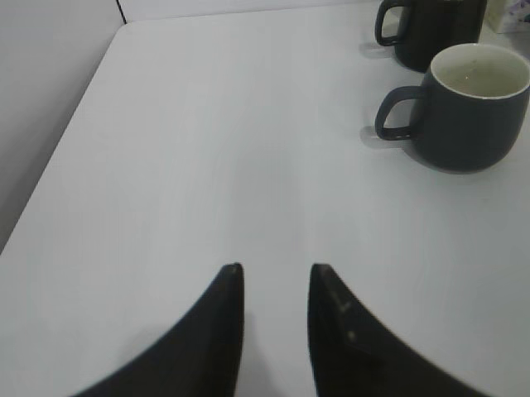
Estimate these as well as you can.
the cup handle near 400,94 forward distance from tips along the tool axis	25 centimeters.
